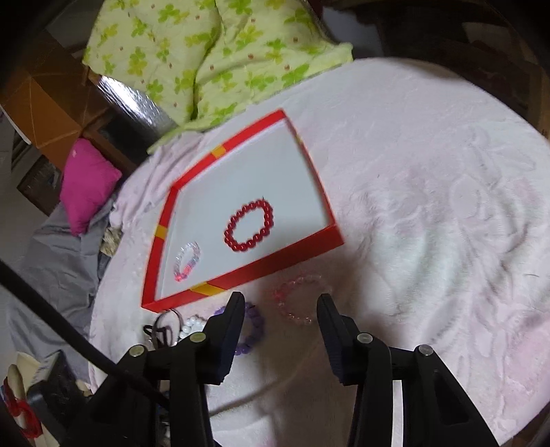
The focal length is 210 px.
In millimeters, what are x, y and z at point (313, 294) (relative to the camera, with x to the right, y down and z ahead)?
(28, 41, 162)

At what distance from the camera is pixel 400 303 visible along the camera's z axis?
12.4 cm

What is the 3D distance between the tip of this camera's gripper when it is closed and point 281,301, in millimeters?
46

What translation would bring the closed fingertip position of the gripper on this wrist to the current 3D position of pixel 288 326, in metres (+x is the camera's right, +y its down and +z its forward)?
(0.007, 0.031, 0.030)

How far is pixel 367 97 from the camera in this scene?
26.5 centimetres

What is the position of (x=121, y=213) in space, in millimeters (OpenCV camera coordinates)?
(-572, -103, 606)

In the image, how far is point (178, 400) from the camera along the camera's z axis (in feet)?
0.146

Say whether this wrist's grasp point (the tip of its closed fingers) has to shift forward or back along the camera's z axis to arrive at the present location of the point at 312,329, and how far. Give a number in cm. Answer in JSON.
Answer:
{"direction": "forward", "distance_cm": 1.9}

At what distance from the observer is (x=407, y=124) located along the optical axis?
0.652 ft

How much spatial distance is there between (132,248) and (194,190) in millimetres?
264

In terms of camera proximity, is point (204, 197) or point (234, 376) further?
point (204, 197)

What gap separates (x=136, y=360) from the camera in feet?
0.187

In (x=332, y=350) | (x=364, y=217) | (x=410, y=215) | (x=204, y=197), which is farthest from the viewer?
(x=204, y=197)

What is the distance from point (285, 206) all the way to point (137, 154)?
1053 mm

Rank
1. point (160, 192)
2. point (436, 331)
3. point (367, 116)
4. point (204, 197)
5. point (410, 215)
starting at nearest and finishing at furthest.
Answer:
point (436, 331)
point (410, 215)
point (367, 116)
point (204, 197)
point (160, 192)

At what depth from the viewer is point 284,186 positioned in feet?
0.777

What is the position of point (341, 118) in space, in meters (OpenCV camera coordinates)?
(0.094, -0.185, 0.266)

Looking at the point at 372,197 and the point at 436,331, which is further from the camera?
the point at 372,197

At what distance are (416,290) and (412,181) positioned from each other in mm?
106

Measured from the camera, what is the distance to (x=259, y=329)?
16.8 cm

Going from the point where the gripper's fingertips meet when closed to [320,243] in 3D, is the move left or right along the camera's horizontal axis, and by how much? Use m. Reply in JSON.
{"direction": "right", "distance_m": 0.032}

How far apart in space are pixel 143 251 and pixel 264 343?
14.44 inches

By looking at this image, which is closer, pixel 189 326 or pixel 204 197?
pixel 189 326

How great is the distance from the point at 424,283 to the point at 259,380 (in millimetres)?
148

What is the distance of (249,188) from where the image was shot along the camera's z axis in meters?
0.269

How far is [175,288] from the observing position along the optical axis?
0.253 m

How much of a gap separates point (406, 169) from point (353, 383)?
19.6 centimetres
